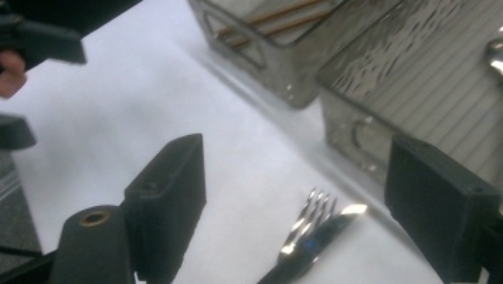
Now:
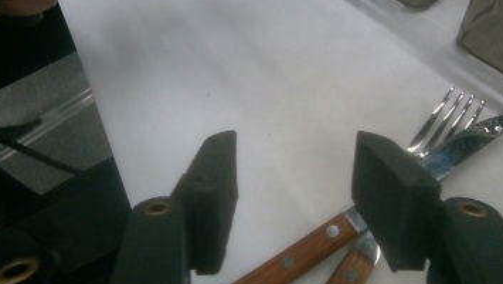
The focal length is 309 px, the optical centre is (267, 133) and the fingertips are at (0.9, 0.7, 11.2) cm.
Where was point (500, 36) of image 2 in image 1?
[346, 142]
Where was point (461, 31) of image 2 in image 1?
[327, 131]
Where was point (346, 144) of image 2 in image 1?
[243, 238]
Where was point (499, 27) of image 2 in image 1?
[343, 136]
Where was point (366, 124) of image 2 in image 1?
[257, 219]
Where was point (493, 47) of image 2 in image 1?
[347, 149]
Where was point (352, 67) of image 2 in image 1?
[247, 165]
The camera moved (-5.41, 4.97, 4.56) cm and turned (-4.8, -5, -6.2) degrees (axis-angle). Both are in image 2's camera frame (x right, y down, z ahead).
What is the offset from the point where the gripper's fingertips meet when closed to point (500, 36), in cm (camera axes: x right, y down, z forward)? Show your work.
Same point in image 1: (346, 142)
Lens distortion: small
Corrected for the turn = (346, 142) rotated by (4.8, 5, 6.2) degrees = (375, 126)
Shift in x = 375 − 500 = -125 px
Pixels from centre = 375 − 267 = 108 px
Depth = (focal length × move right − pixels from centre × move ahead) ÷ shift = (309 × (-5.41) − 108 × 4.56) ÷ (-125) = (-1671.69 − 492.48) ÷ (-125) = -2164.17 ÷ (-125) = 17.3 cm
Right of the camera ≈ 13.2 cm
Down from the camera ≈ -5.5 cm
Offset = (right, down, depth) − fingertips = (13.2, -5.5, 17.3) − (0.9, 0.7, 11.2) = (12.3, -6.2, 6.1) cm
Would the fingertips close on that exact spot? no
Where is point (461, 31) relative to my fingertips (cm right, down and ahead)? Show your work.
Same point in image 1: (327, 131)
Lens distortion: small
Corrected for the turn = (327, 131) rotated by (4.8, 5, 6.2) degrees = (357, 113)
Shift in x = 357 − 461 = -104 px
Pixels from centre = 357 − 267 = 90 px
Depth = (focal length × move right − pixels from centre × move ahead) ÷ shift = (309 × (-5.41) − 90 × 4.56) ÷ (-104) = (-1671.69 − 410.4) ÷ (-104) = -2082.09 ÷ (-104) = 20.0 cm
Right of the camera = (x − centre x) × depth ÷ focal length = (461 − 267) × 20.0 ÷ 309 = 12.6 cm
Down from the camera = (y − centre y) × depth ÷ focal length = (31 − 133) × 20.0 ÷ 309 = -6.6 cm
Offset = (right, down, depth) − fingertips = (12.6, -6.6, 20.0) − (0.9, 0.7, 11.2) = (11.7, -7.3, 8.8) cm
Would the fingertips close on that exact spot? no
